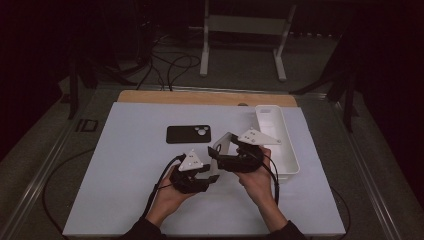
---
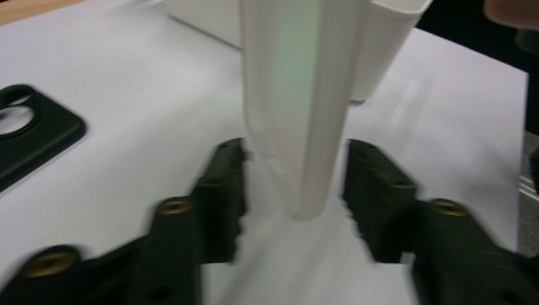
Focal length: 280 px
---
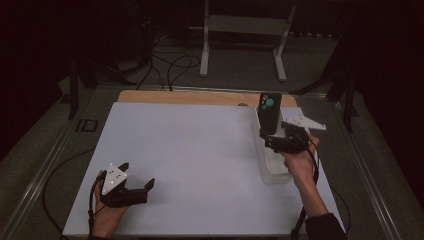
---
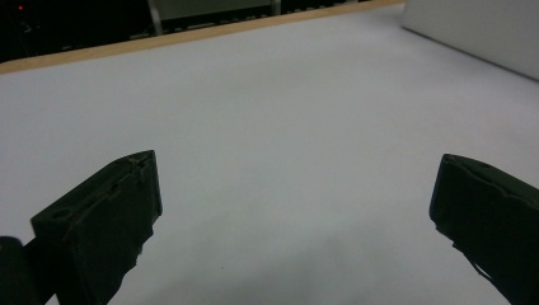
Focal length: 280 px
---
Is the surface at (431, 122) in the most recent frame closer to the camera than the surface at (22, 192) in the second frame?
No

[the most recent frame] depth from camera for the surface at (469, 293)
Roughly 150 millimetres

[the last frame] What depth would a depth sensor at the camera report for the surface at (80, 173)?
Roughly 206 millimetres

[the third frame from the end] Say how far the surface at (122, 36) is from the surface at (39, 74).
Roughly 92 millimetres

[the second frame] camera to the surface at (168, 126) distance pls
Roughly 229 millimetres

